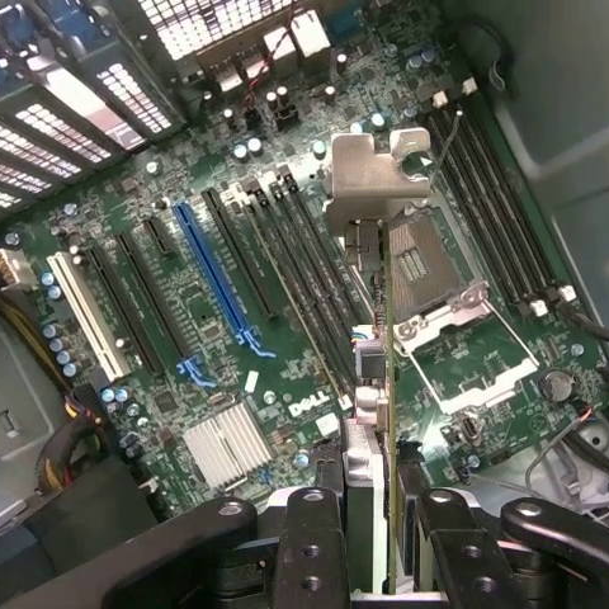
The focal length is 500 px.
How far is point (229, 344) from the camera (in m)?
0.321
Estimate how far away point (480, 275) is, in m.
0.324
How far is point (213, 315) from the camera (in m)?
0.321
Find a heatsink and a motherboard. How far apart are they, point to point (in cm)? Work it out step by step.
Heatsink: pixel (227, 447), depth ≈ 31.8 cm
Motherboard: pixel (199, 294), depth ≈ 32.0 cm
Gap across the image ≈ 9.9 cm
Depth gap = 32.0 − 31.8 = 0.2 cm
Straight-line distance = √(gap across the image² + depth gap²) = √(9.9² + 0.2²) = 9.9 cm
